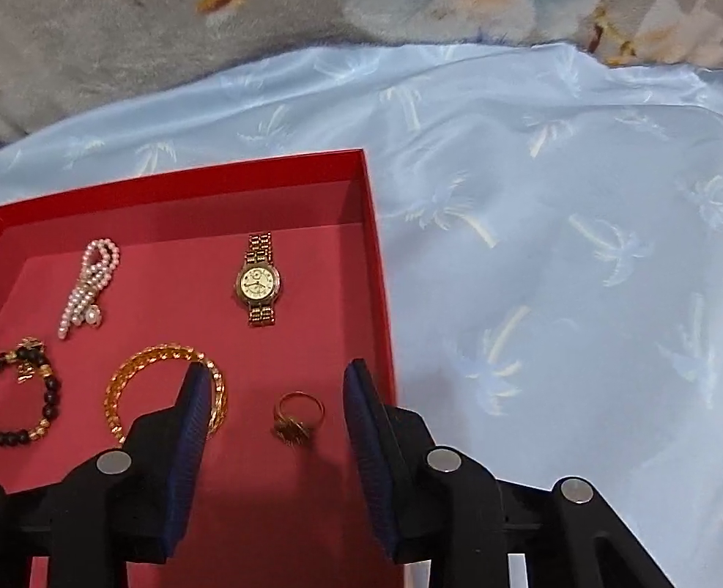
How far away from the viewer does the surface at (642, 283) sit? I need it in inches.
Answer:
8 inches.
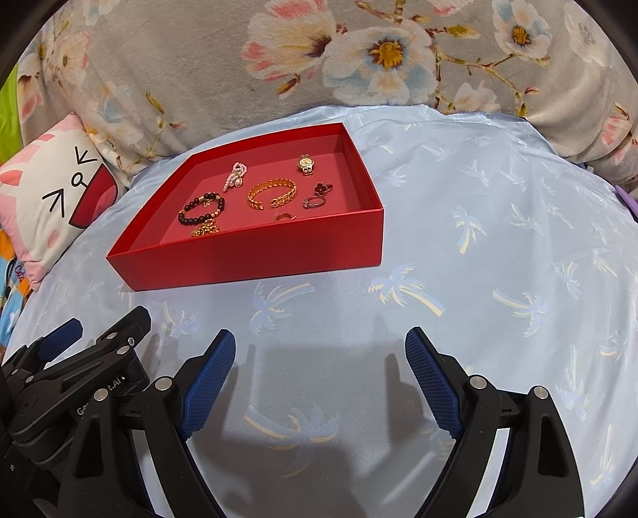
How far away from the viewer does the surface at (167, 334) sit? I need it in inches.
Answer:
6 inches.
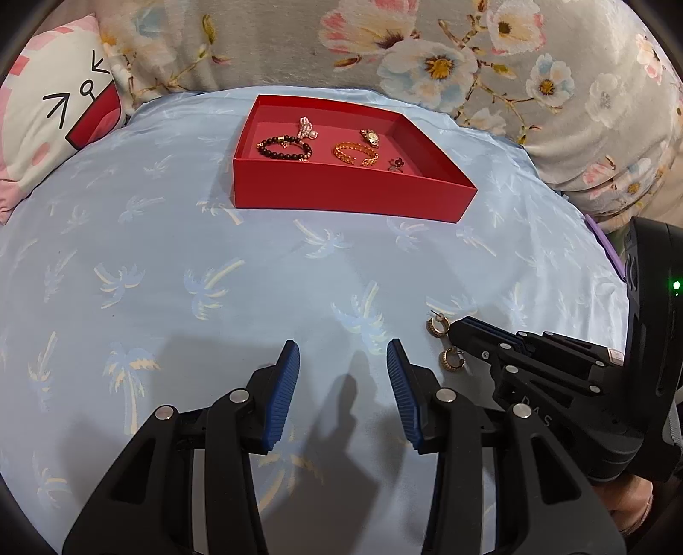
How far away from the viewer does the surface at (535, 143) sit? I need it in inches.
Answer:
21 inches.
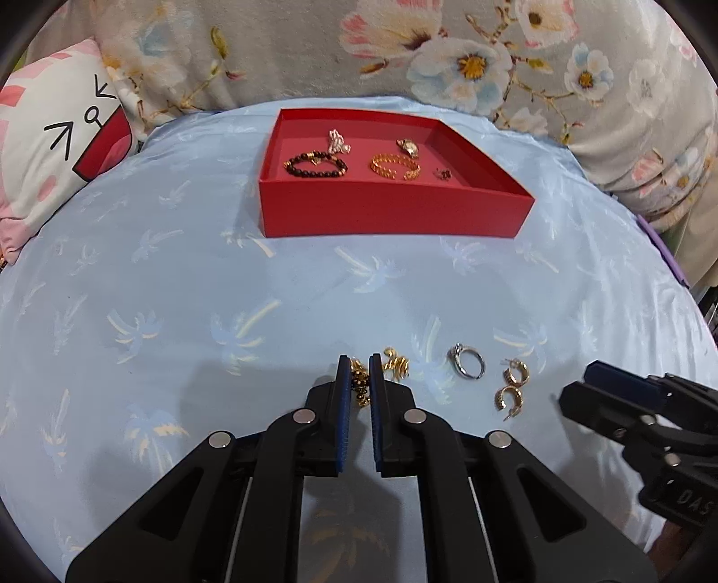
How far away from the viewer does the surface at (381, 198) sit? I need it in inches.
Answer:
8 inches.
